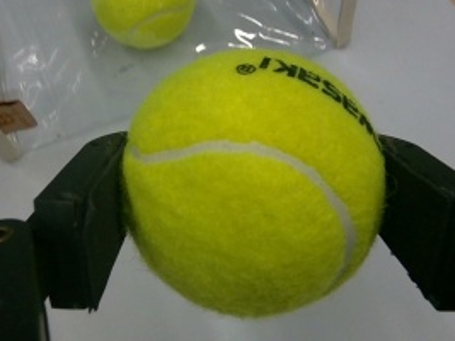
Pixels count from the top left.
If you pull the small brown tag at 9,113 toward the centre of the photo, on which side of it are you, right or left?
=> right
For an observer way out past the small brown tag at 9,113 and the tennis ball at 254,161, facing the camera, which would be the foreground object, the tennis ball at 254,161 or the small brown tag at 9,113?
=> the small brown tag
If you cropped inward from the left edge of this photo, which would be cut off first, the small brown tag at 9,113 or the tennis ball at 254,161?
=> the small brown tag
